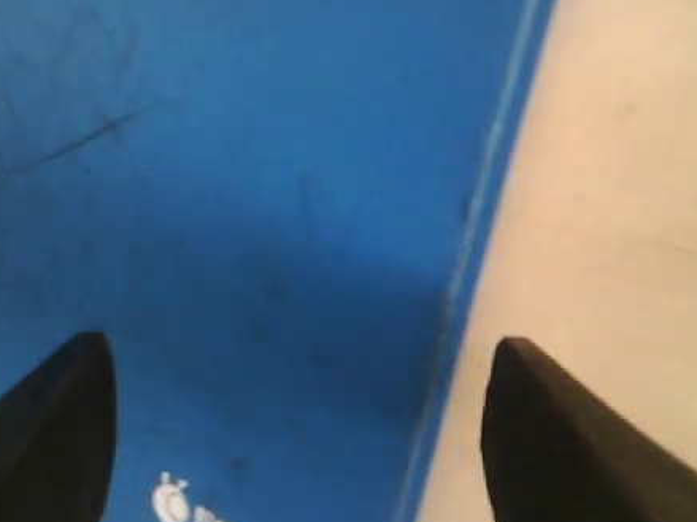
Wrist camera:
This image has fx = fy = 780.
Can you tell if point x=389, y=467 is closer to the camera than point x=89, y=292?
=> yes
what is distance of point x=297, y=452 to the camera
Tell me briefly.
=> 15.0 cm.
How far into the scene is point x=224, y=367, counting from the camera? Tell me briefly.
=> Roughly 15.6 cm.
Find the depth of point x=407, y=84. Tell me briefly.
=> Looks like 12.7 cm.
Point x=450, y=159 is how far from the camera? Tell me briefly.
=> It's roughly 12.5 cm from the lens.
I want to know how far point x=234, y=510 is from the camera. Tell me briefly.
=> Looks like 16.0 cm.
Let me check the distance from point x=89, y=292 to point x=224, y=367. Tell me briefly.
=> About 4.1 cm.
